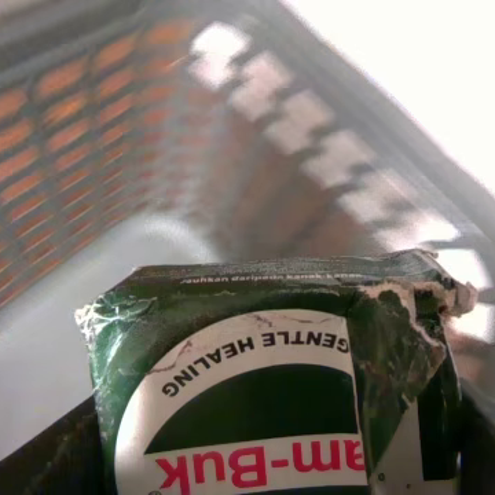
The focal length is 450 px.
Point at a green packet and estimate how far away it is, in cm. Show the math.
Location: (268, 359)
Opposite edges: (96, 390), (452, 367)
Span in the image = √((452 - 96)² + (390 - 367)²) = 357 px
Physical span ≈ 5.9 cm
Distance = focal length × physical span / span in the image = 450 × 5.9 / 357 = 7.4 cm
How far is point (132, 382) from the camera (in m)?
0.07
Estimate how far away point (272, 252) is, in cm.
38.9
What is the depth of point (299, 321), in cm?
7.2
